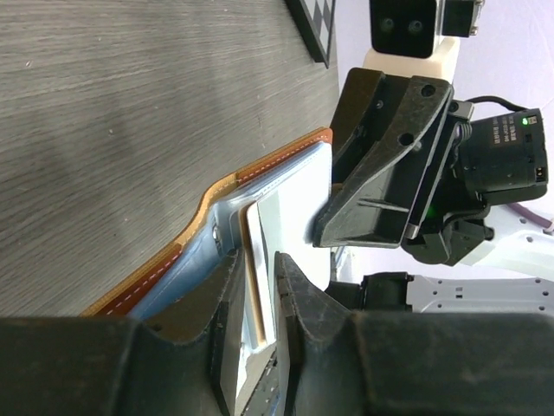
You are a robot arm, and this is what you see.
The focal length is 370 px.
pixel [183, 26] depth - 27 cm
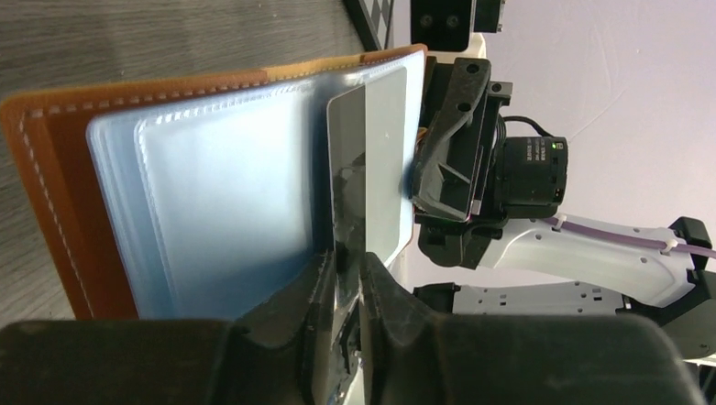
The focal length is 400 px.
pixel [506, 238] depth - 37 cm
